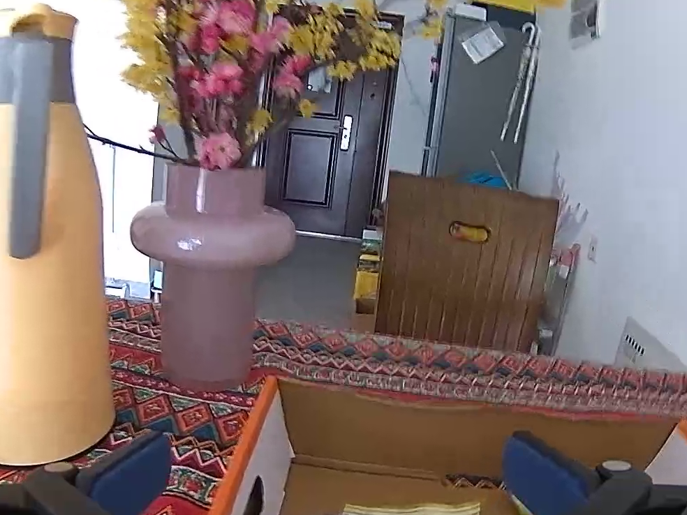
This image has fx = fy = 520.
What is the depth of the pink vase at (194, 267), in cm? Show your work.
True span ≈ 11.4 cm
Edge pixels: (134, 246), (255, 289)
Apparent span = sqrt((255 - 134)^2 + (289 - 246)^2) = 128 px
Distance = focal length * true span / apparent span = 520 * 11.4 / 128 = 46.3 cm
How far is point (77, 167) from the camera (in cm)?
30.0
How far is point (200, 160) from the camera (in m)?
0.378
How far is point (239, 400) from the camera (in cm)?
45.8
